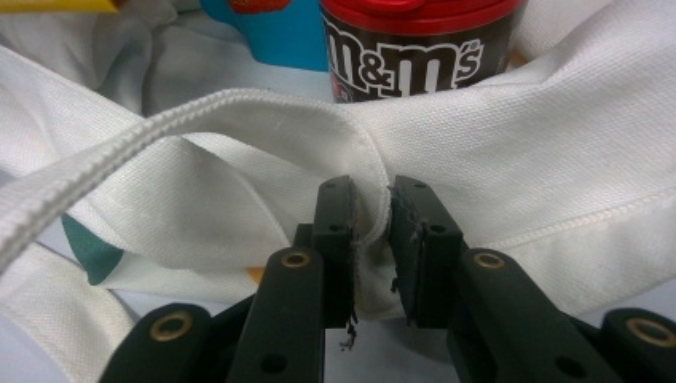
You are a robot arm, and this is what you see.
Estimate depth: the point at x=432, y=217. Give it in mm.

74

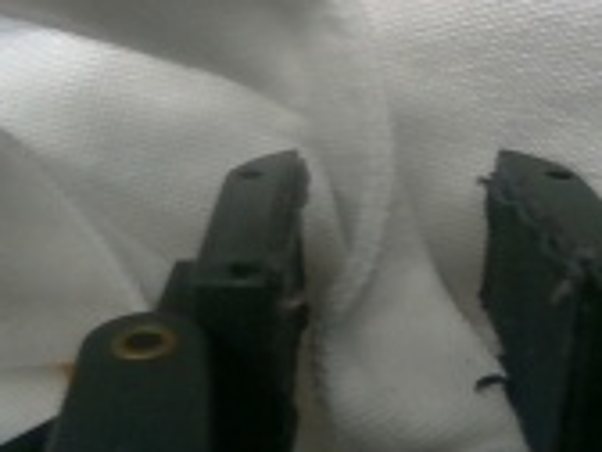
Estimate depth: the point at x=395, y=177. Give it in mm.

92

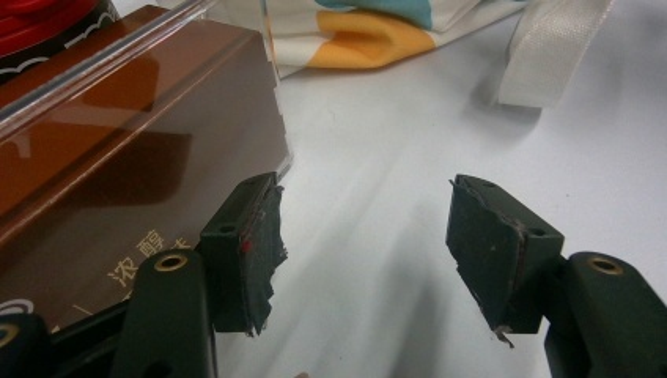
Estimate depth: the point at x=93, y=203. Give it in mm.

75

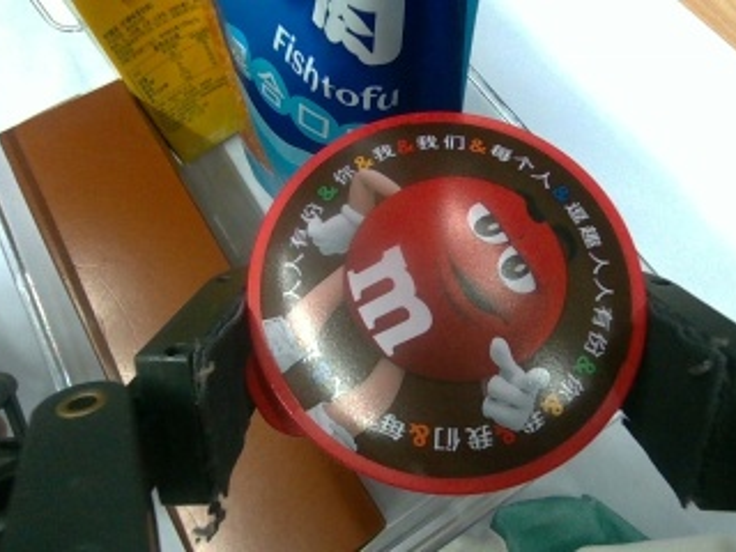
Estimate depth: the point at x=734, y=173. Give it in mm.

238

